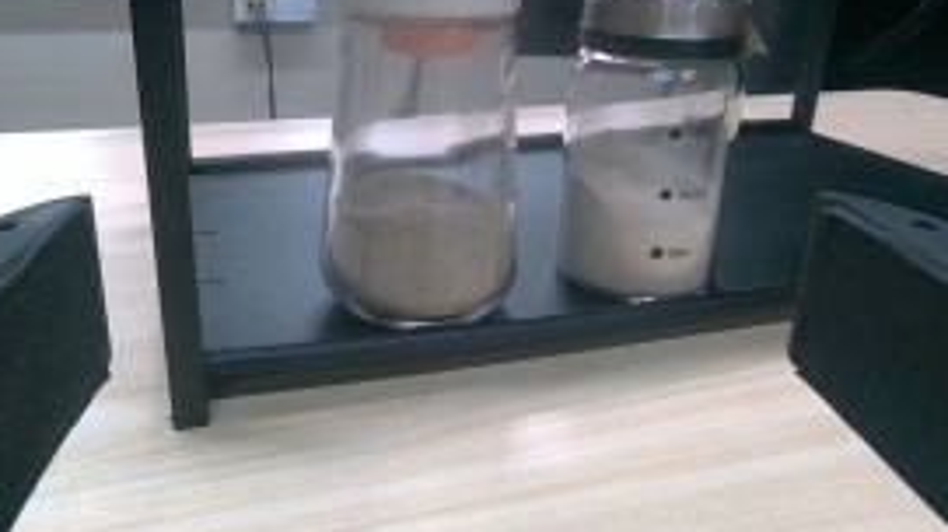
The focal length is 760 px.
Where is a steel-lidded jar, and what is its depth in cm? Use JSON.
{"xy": [652, 138], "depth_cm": 29.6}
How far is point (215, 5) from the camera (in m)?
1.700
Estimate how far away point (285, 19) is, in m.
1.747
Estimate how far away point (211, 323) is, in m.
0.295
